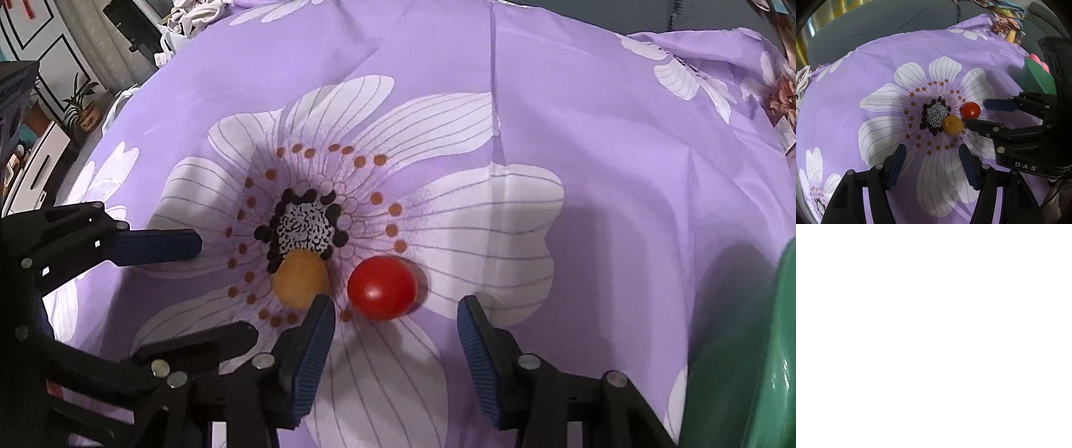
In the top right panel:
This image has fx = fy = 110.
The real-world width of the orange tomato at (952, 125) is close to 0.027 m.
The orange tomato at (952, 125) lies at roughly 0.131 m from the camera.
